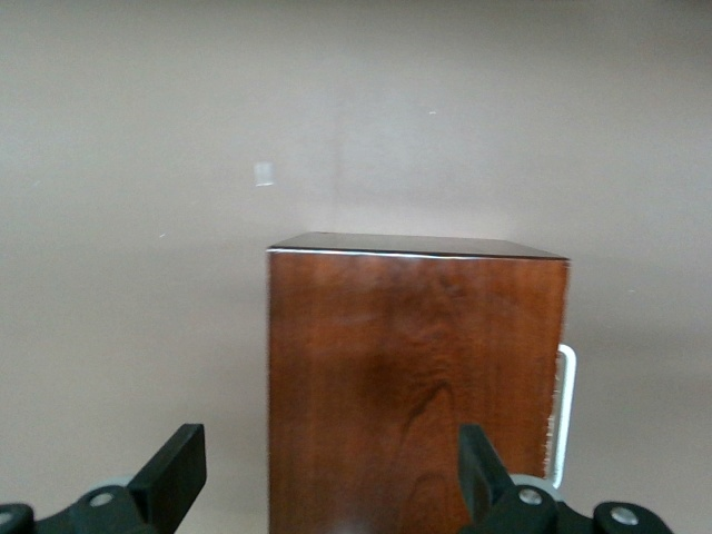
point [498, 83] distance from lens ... 54 cm
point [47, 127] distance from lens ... 57 cm
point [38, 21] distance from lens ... 55 cm
